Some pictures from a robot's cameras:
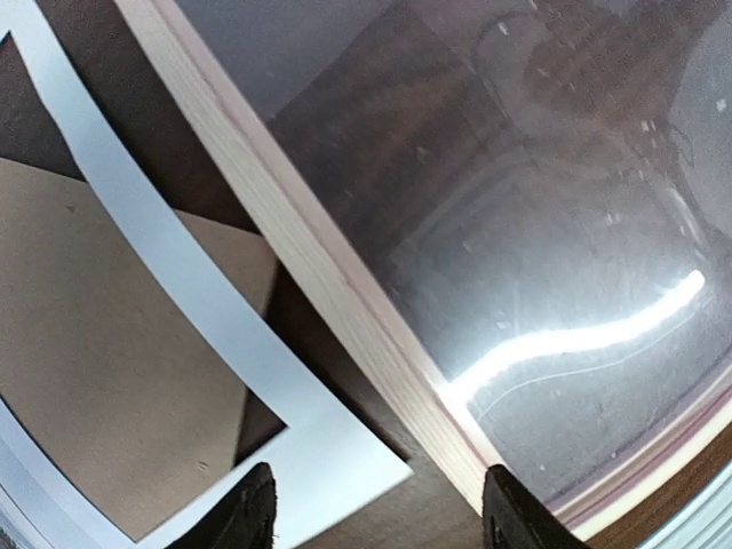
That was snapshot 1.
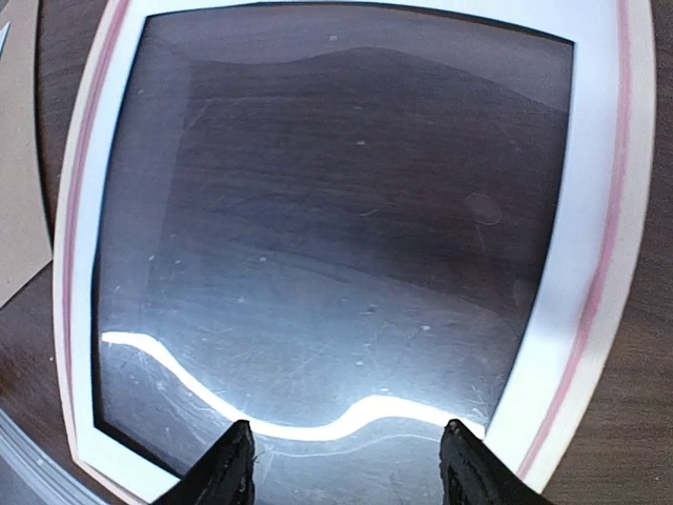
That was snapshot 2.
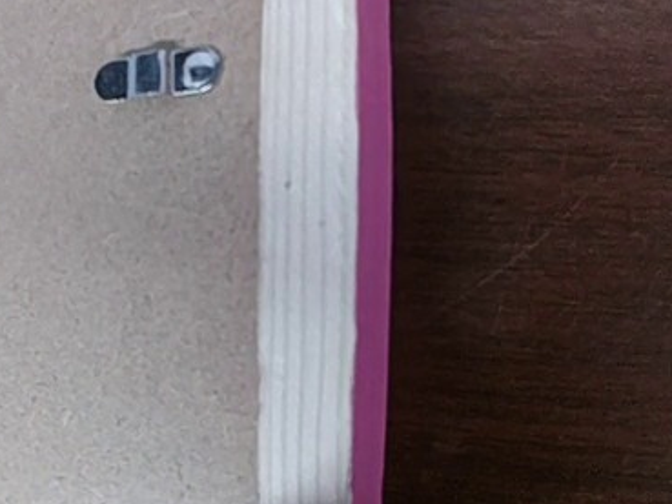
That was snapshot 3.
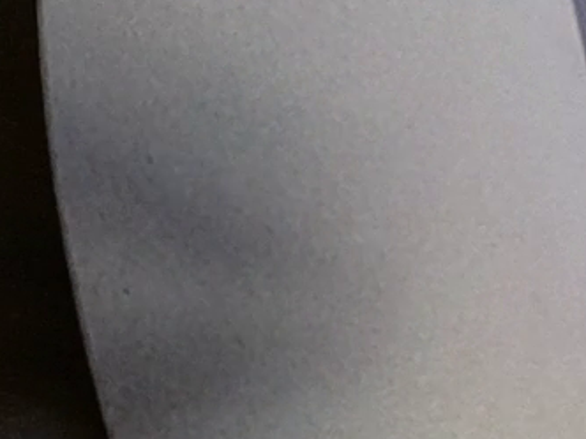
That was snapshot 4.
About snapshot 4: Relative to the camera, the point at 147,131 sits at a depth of 139 millimeters.
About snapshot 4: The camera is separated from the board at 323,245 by 169 millimeters.
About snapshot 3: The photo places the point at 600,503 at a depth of 88 millimeters.
